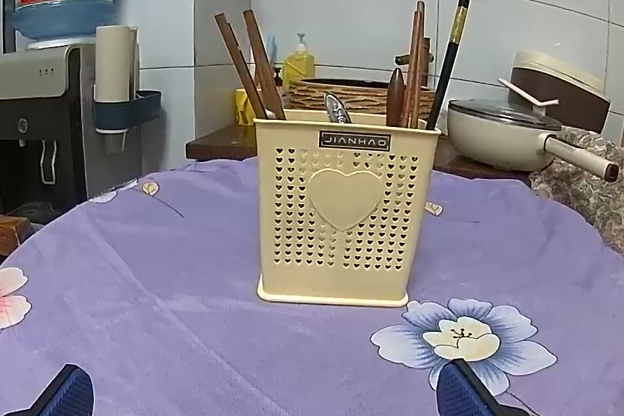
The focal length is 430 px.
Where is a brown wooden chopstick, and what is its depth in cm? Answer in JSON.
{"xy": [237, 56], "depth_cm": 29.2}
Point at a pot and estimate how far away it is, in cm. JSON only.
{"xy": [498, 135], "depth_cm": 78.3}
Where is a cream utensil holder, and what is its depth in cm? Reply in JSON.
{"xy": [342, 192], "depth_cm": 32.3}
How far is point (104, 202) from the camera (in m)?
0.583
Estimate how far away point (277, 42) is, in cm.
127.6
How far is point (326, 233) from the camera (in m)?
0.342
